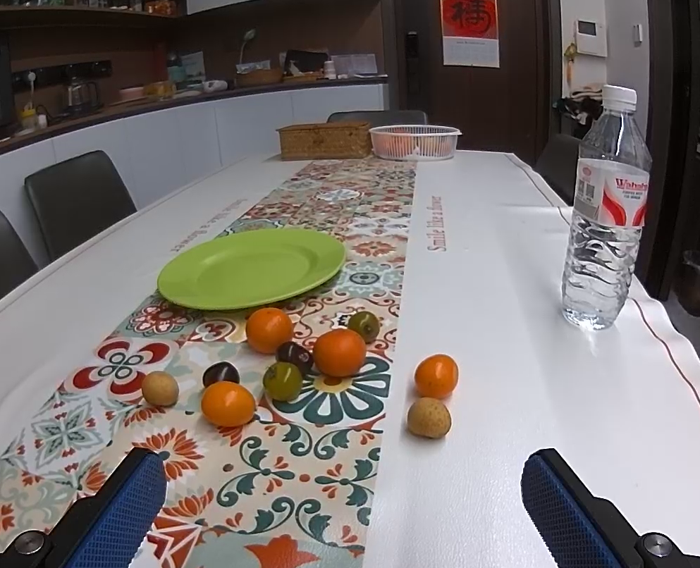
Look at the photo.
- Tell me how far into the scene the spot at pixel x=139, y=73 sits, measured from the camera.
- 202 centimeters
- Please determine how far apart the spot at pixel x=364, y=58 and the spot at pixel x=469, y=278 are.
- 204 centimeters
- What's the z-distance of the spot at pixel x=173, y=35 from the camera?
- 218 centimeters
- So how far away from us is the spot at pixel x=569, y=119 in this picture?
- 203 centimeters
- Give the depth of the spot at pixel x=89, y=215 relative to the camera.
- 114 centimeters
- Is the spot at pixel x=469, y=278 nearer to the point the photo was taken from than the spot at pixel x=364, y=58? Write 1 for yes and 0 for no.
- 1
